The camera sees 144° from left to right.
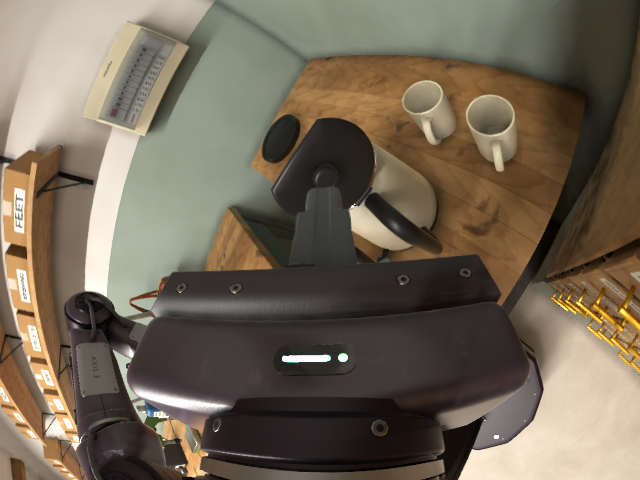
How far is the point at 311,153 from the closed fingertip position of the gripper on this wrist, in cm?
8.8

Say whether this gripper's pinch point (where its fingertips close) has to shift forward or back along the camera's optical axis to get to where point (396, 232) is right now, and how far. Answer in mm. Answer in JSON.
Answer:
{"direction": "forward", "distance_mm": 113}

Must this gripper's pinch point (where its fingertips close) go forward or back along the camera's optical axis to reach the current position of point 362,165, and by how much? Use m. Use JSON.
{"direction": "forward", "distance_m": 0.096}

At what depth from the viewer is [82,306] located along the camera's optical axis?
25.6 cm

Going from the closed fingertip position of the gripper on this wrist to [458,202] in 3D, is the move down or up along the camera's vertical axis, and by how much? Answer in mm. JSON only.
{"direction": "up", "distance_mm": 41}

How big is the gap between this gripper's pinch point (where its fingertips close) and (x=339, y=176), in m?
0.101

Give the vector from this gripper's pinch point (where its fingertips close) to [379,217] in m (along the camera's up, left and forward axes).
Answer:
(0.001, -0.065, 0.123)

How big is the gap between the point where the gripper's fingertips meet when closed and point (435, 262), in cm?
9.9

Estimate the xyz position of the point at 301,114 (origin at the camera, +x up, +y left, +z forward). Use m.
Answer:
(0.416, 0.061, 0.771)

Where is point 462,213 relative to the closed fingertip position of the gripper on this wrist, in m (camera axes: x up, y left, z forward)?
(0.021, -0.241, 0.226)

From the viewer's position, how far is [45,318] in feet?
1.713

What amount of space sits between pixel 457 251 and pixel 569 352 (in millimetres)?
1044

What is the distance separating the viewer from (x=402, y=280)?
70 millimetres

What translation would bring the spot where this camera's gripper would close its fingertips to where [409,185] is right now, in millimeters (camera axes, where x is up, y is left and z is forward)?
(53, -126, 182)

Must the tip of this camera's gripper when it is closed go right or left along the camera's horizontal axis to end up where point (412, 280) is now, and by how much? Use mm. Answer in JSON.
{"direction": "right", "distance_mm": 24}

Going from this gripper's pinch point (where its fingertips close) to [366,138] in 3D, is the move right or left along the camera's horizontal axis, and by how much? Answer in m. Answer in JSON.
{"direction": "right", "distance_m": 0.044}

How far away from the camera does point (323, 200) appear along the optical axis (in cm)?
14.2

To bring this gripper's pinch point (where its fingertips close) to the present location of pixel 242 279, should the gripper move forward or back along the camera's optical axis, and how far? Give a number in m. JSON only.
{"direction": "back", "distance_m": 0.085}

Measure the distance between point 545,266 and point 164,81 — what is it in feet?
4.615

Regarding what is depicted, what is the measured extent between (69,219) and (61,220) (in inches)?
1.47
